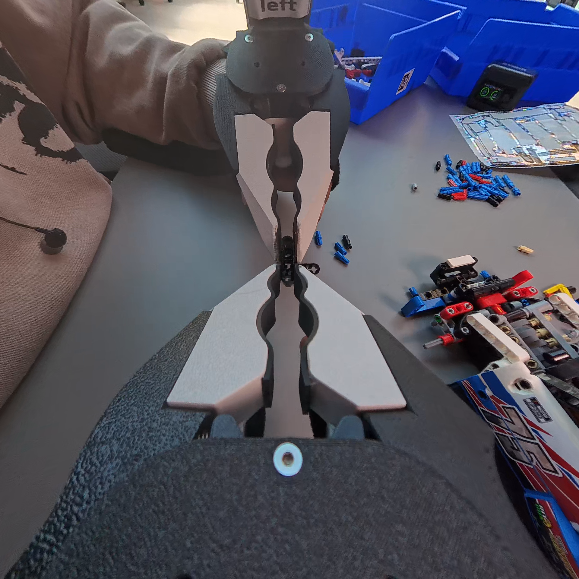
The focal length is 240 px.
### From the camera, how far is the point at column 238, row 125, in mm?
Approximately 161 millimetres

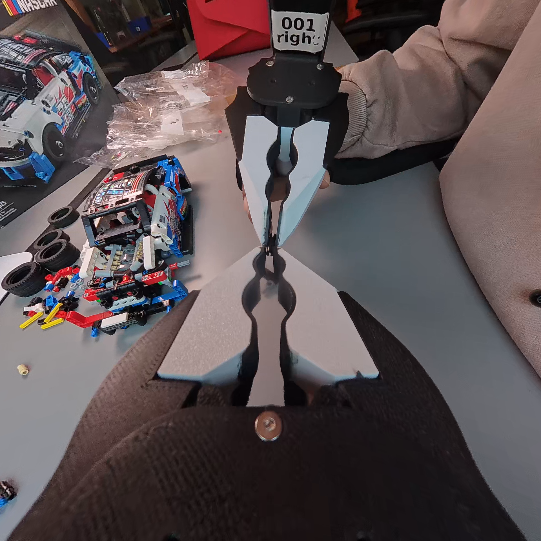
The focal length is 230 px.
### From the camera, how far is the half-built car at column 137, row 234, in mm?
Approximately 252 millimetres

